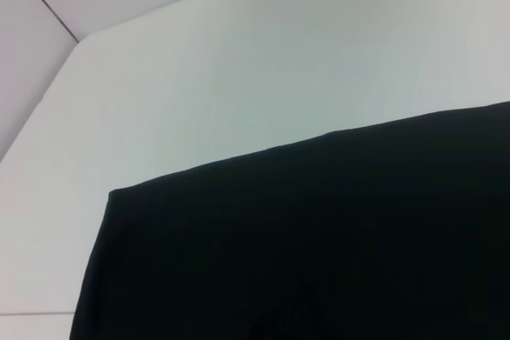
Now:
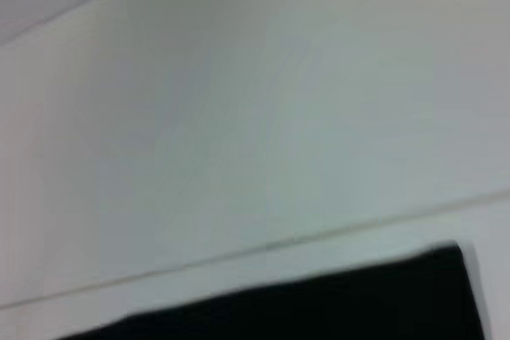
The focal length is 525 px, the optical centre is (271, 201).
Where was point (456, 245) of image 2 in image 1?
out of view
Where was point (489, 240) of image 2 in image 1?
out of view
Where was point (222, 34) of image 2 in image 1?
[372, 41]
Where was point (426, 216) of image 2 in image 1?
out of view
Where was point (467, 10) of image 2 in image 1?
out of view
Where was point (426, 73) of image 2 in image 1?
out of view
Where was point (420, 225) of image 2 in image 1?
out of view
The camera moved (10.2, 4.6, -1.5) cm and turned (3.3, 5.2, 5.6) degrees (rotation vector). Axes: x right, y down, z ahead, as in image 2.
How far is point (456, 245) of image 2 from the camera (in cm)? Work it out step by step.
In image 1: out of view, so can't triangulate
Depth by eye ~ 31.7 cm
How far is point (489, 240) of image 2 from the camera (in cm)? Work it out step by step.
In image 1: out of view, so can't triangulate
Depth by eye ~ 31.2 cm
